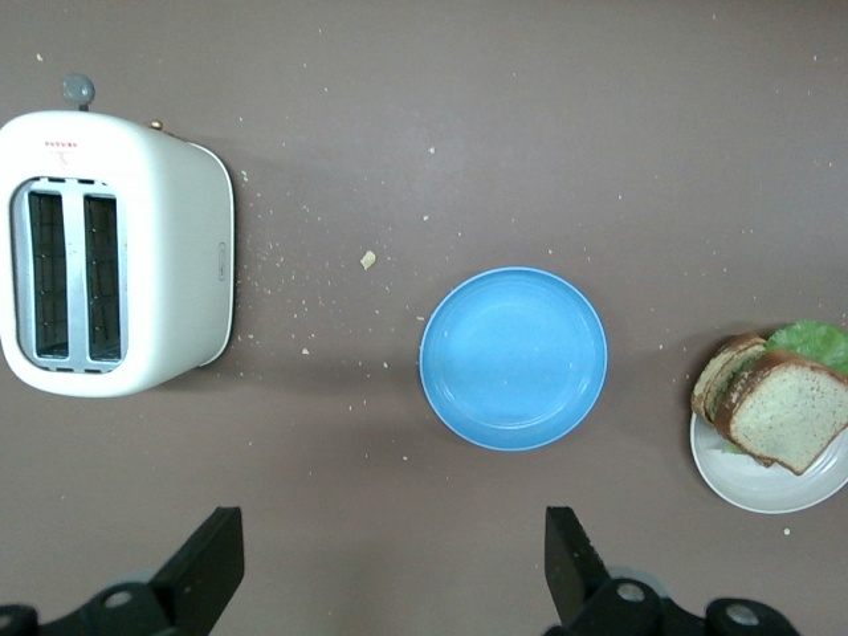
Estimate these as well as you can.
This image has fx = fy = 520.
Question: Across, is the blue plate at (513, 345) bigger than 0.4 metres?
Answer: No

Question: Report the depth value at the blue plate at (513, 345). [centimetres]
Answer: 55.7

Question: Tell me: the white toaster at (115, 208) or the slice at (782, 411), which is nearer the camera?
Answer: white toaster

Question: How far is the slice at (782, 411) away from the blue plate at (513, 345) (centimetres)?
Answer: 26.7

